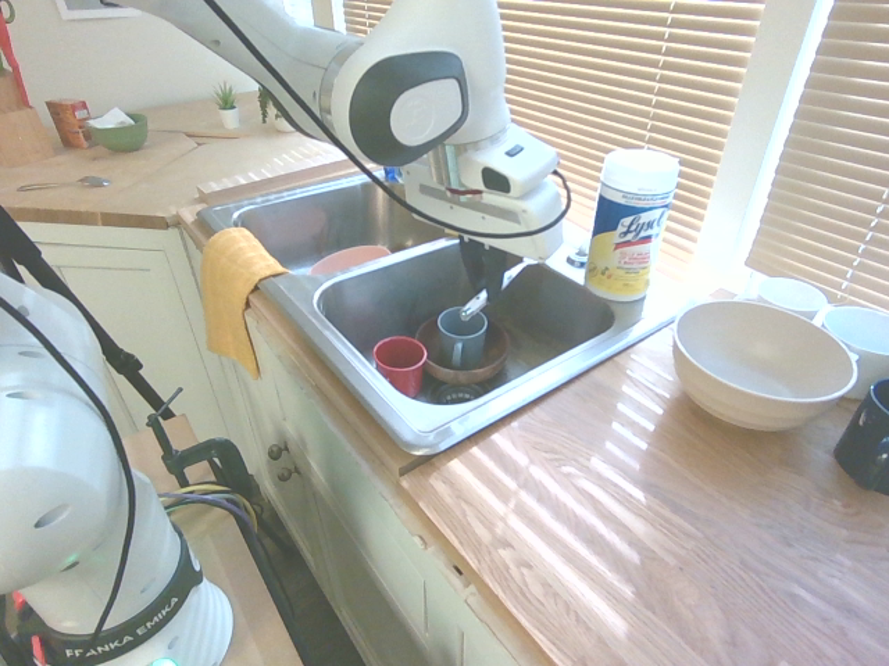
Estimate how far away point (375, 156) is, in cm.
43.4
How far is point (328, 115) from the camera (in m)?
0.436
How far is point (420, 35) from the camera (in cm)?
41.3
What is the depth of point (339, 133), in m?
0.439
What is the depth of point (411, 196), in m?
0.631
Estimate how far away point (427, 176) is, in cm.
58.9
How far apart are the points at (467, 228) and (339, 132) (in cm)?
19.6
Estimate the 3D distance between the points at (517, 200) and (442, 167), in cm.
8.0
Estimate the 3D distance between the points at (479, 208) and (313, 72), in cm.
20.3
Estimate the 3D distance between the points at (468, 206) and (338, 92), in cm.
19.5
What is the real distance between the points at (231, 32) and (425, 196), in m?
0.252
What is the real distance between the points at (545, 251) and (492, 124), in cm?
12.8
